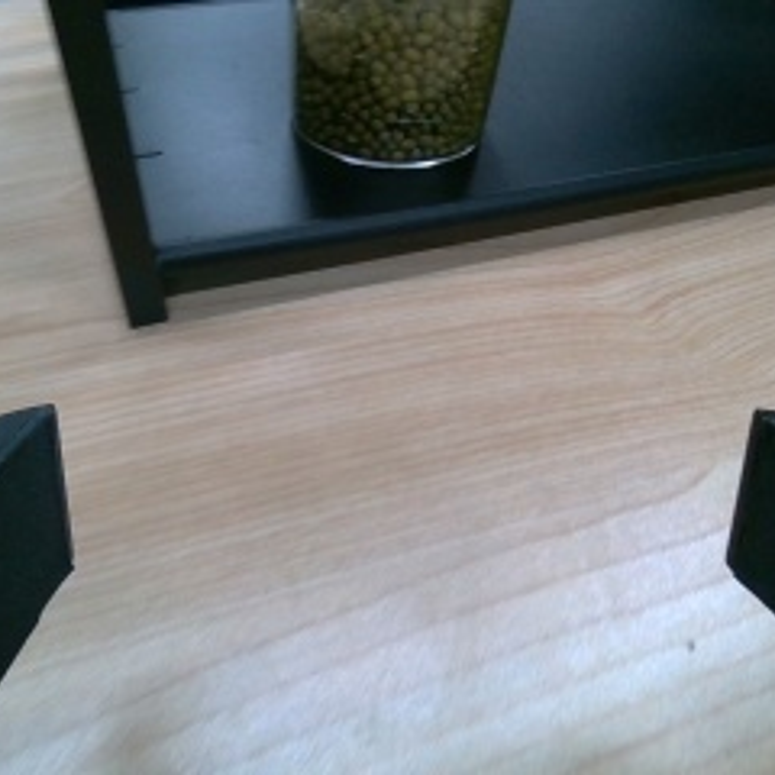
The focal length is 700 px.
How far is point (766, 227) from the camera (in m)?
0.212
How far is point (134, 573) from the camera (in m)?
0.130
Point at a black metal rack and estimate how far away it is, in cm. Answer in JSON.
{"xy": [676, 101], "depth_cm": 25.0}
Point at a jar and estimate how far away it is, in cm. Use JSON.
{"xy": [395, 56], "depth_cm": 18.9}
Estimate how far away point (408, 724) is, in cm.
11.3
